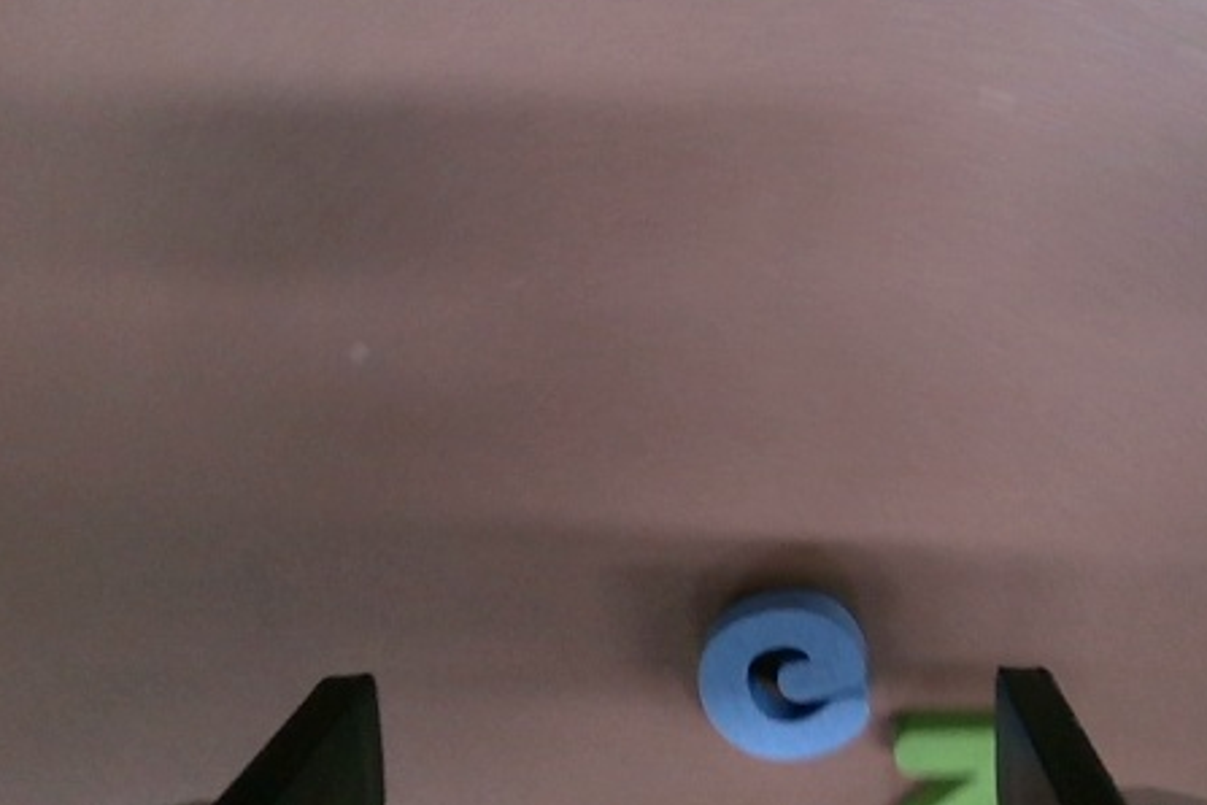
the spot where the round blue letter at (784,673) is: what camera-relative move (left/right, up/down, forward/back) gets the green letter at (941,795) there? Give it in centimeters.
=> Left by 3.0 cm, up by 2.5 cm, back by 0.6 cm
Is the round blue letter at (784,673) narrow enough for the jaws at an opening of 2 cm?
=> No
